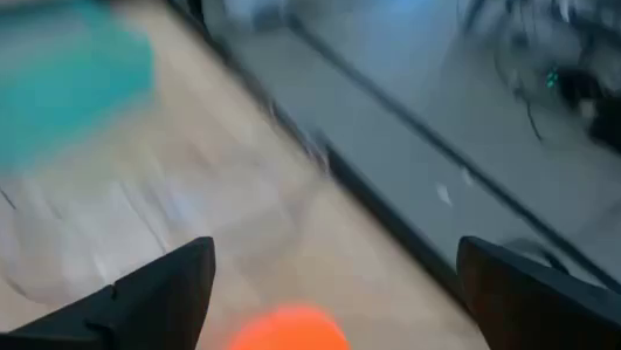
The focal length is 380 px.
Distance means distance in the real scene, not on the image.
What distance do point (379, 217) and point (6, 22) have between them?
0.657m

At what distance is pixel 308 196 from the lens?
46.2 centimetres

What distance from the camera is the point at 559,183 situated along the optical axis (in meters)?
1.770

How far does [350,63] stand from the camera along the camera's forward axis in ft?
7.162

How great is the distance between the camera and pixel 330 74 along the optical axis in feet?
6.792

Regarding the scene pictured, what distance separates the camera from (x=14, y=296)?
0.337m

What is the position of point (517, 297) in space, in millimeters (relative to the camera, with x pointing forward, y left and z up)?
(81, -44, -26)

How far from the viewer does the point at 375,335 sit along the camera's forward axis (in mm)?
359

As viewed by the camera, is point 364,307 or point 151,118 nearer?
point 364,307

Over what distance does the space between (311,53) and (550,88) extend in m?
1.361

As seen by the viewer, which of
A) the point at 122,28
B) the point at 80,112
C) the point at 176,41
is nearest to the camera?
the point at 80,112

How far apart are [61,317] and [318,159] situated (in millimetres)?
443

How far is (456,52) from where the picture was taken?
242.5 centimetres

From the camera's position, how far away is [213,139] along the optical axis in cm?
50.3

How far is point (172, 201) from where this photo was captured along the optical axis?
0.430 meters

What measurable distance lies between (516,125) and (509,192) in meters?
0.508

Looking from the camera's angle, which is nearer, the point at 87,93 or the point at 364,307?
the point at 364,307

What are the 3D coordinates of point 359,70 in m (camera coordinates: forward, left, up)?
(2.145, -0.271, 0.579)

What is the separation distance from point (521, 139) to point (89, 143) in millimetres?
1986

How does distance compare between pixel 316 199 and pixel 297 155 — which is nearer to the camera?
pixel 316 199

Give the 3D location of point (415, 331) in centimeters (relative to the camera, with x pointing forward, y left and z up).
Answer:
(36.7, -10.3, -15.4)

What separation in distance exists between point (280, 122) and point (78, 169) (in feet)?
0.857

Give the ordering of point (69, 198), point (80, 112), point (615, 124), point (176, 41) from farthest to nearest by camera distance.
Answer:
point (615, 124)
point (176, 41)
point (80, 112)
point (69, 198)
